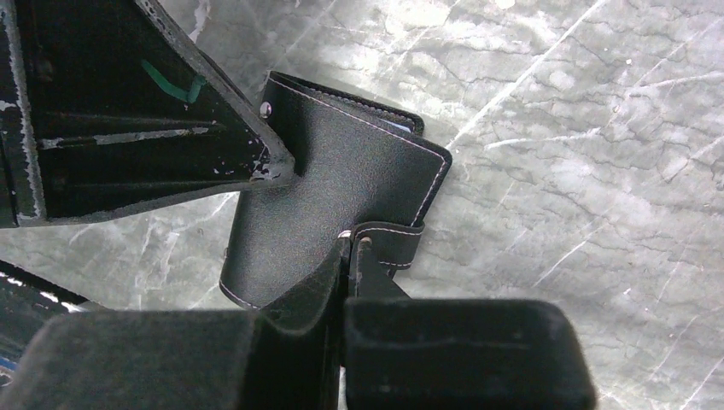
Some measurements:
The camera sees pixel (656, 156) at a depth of 15.5cm.
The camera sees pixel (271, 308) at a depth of 8.0cm.
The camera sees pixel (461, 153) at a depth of 16.4cm.
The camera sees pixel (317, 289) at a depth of 9.1cm.
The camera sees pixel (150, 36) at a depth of 9.6cm.
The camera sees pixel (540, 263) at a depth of 17.4cm.
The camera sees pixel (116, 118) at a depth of 10.1cm.
